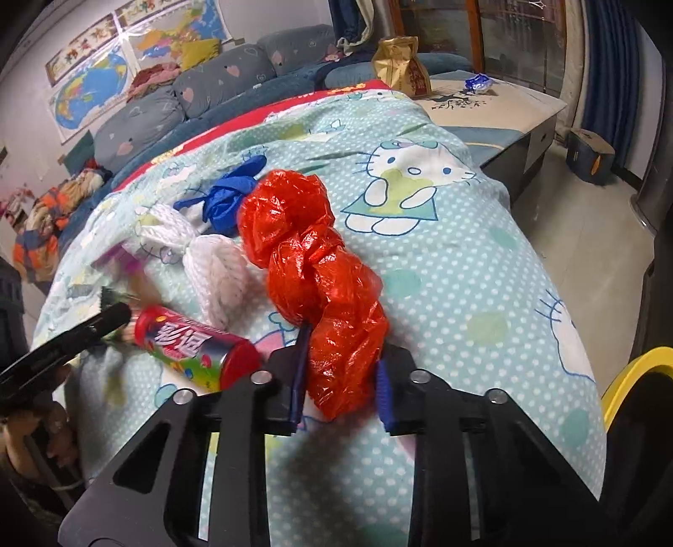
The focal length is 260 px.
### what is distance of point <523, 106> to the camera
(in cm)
Roughly 64.3 cm

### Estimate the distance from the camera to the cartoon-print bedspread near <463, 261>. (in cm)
Roughly 13.6 cm

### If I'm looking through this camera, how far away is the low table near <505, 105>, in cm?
Roughly 64.9 cm

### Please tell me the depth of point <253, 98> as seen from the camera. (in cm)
Roughly 157.6 cm

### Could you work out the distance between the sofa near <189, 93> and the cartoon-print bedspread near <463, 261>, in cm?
Roughly 263.4 cm

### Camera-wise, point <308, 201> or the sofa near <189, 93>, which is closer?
Point <308, 201>

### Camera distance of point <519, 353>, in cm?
Roughly 9.7 cm

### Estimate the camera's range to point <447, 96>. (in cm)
Roughly 74.4 cm

